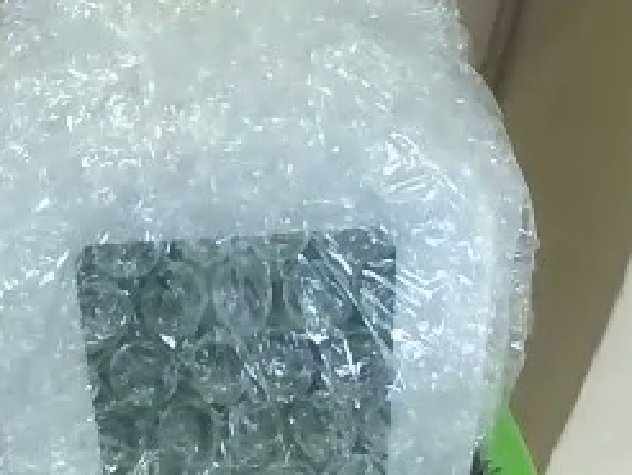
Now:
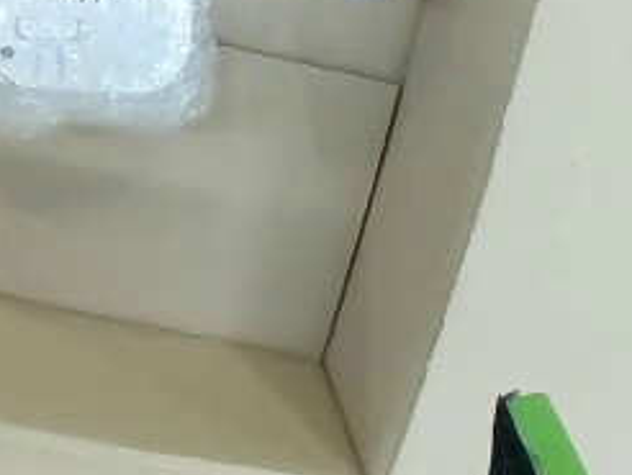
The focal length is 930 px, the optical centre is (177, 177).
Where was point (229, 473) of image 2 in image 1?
out of view
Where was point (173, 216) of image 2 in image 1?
out of view
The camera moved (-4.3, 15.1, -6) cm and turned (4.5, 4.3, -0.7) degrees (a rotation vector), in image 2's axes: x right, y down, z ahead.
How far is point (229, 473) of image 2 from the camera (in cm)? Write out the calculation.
Match in image 1: out of view, so can't triangulate
Depth by eye ≈ 30.6 cm
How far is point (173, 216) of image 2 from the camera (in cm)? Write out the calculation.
Match in image 1: out of view, so can't triangulate
Depth by eye ≈ 38.0 cm
